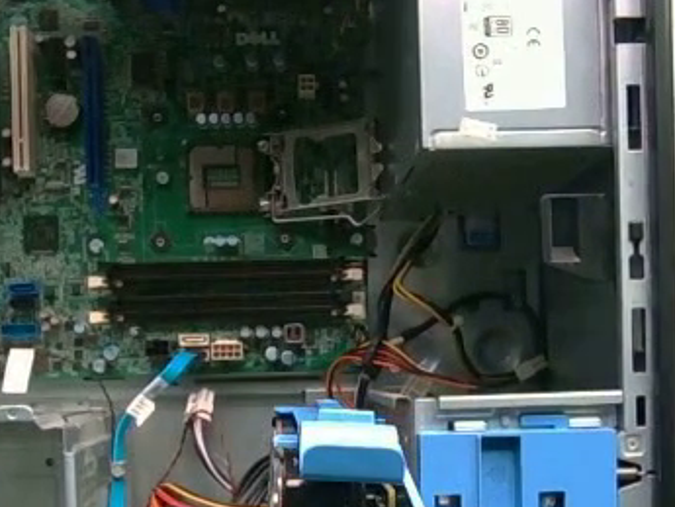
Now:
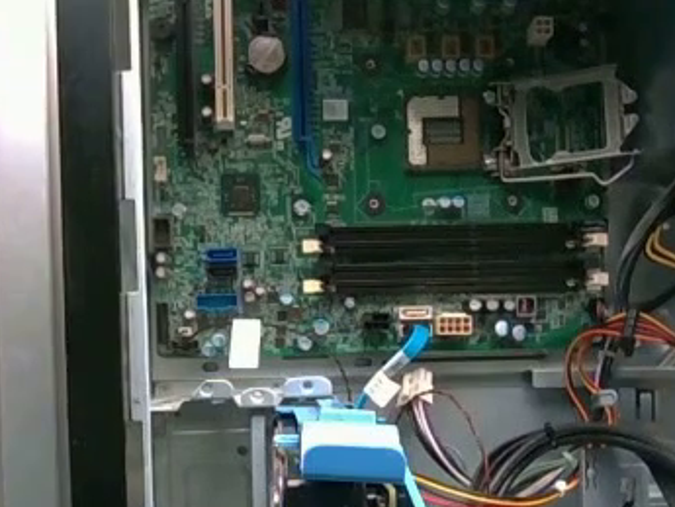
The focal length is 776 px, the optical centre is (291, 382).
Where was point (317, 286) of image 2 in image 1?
[102, 317]
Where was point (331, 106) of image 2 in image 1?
[122, 155]
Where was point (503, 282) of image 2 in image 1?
[272, 312]
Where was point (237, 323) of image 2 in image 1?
[12, 352]
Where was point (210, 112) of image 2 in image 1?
[9, 162]
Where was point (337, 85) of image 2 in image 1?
[128, 136]
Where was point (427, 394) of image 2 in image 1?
[205, 412]
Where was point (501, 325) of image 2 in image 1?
[271, 351]
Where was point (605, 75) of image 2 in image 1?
[357, 127]
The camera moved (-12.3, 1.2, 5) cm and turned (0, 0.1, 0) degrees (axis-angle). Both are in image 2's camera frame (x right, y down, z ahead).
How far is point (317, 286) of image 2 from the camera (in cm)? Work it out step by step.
In image 1: (102, 317)
Lens distortion: small
Without the rotation = (102, 317) rotated by (0, -0.1, 0) degrees = (101, 317)
Shift in x = 101 - 317 = -216 px
Pixels from centre = 101 - 291 = -190 px
Depth = (focal length * move right - pixels from centre * move ahead) / shift = (776 * (-12.3) - (-190) * 5) / (-216) = (-9544.8 - (-950)) / (-216) = -8594.8 / (-216) = 39.8 cm
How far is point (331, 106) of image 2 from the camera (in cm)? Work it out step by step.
In image 1: (122, 155)
Lens distortion: small
Without the rotation = (122, 155) rotated by (0, -0.1, 0) degrees = (121, 155)
Shift in x = 121 - 331 = -210 px
Pixels from centre = 121 - 291 = -170 px
Depth = (focal length * move right - pixels from centre * move ahead) / shift = (776 * (-12.3) - (-170) * 5) / (-210) = (-9544.8 - (-850)) / (-210) = -8694.8 / (-210) = 41.4 cm
